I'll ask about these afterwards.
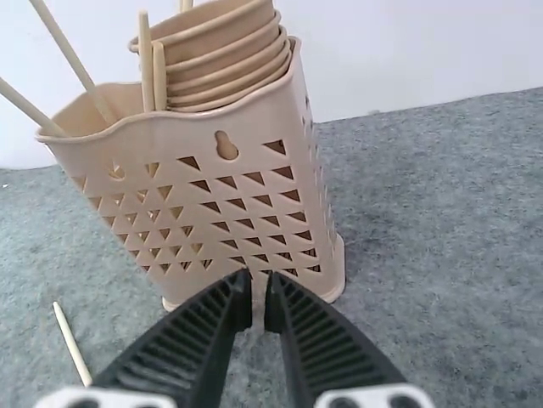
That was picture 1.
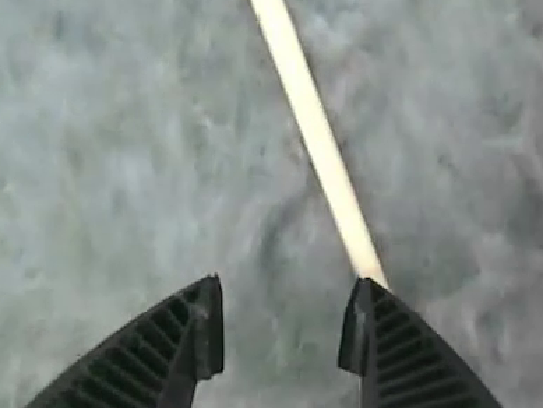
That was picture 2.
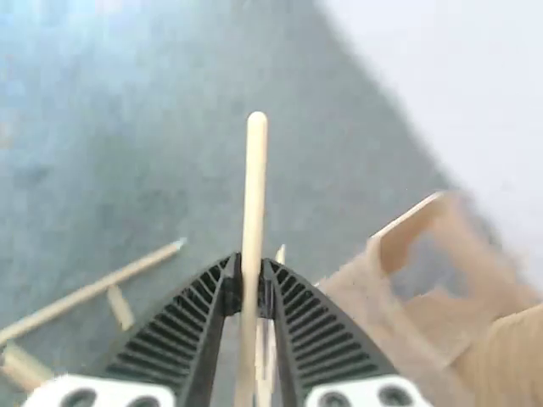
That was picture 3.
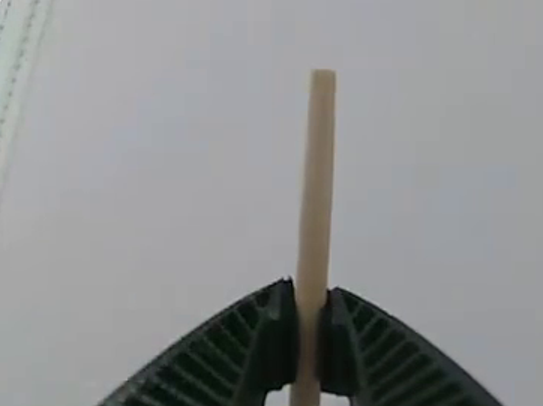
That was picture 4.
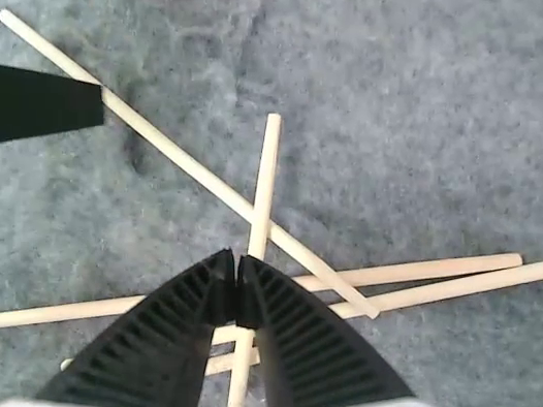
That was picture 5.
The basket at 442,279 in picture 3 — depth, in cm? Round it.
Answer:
It's about 39 centimetres away.
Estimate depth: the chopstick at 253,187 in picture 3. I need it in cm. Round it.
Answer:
Estimated at 13 centimetres.
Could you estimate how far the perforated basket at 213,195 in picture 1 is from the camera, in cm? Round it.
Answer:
Looks like 22 centimetres.
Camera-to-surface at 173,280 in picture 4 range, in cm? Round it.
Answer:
Depth: 54 centimetres.
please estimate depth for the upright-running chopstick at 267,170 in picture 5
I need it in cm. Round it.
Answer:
I'd say 17 centimetres.
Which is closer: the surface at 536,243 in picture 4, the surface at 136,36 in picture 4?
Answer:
I'd say the surface at 536,243 in picture 4.
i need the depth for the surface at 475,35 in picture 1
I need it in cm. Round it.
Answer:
Estimated at 40 centimetres.
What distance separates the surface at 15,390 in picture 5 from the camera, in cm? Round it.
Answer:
About 18 centimetres from the camera.
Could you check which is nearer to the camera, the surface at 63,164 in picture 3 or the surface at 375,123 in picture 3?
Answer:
The surface at 63,164 in picture 3.
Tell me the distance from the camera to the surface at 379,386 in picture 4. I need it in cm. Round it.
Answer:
10 centimetres from the camera.
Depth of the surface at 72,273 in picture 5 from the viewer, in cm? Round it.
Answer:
Around 18 centimetres.
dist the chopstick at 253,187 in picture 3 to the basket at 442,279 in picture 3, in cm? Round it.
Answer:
approx 32 centimetres
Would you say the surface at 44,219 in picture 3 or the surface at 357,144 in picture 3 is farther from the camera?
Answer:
The surface at 357,144 in picture 3, I'd say.
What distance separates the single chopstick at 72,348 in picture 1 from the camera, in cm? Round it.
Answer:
It's about 28 centimetres away.
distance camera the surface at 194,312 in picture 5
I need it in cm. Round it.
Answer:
I'd estimate 11 centimetres.
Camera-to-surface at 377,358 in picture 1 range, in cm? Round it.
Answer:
Close to 9 centimetres.
